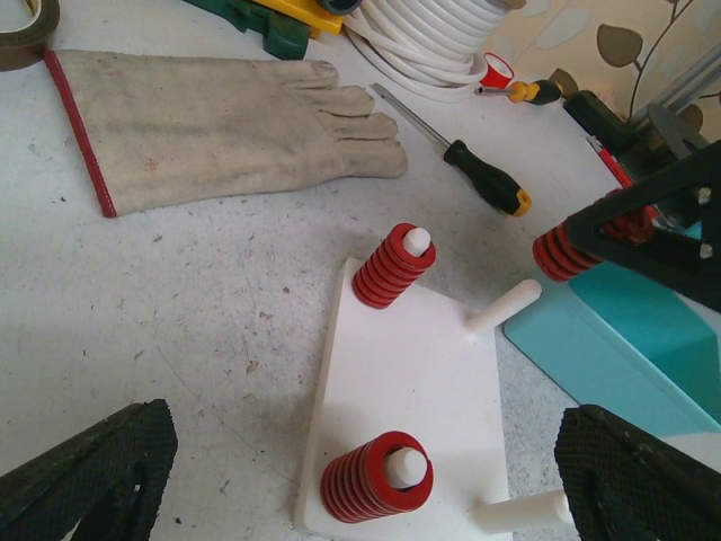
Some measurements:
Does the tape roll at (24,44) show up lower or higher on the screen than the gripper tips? Higher.
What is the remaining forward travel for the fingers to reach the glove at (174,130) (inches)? 8.4 in.
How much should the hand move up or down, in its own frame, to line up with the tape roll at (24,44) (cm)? Up 8.4 cm.
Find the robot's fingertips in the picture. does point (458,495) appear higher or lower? Lower.
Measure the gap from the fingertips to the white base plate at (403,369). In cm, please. 17.2 cm.
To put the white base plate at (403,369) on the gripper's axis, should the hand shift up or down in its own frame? Down.
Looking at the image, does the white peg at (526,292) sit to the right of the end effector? Yes.
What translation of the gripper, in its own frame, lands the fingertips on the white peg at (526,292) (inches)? Right 3.6 in / down 2.0 in / forward 6.4 in.
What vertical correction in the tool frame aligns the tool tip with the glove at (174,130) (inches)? Up 1.4 in.
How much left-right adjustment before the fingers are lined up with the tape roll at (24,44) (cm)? Left 20.3 cm.
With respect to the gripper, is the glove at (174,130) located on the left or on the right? Left.
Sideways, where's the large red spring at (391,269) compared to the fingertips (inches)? Right 0.4 in.
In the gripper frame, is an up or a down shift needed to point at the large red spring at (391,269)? Down.
